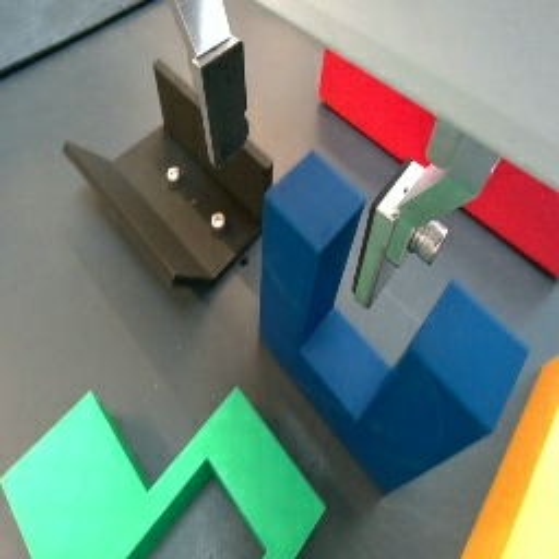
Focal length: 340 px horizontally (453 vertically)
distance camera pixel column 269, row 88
33.0 centimetres.

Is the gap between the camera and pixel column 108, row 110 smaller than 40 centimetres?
Yes.

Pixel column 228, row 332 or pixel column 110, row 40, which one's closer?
Pixel column 228, row 332.

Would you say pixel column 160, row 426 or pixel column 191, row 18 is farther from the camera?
Pixel column 160, row 426.

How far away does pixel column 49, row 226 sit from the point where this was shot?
24.8 centimetres.

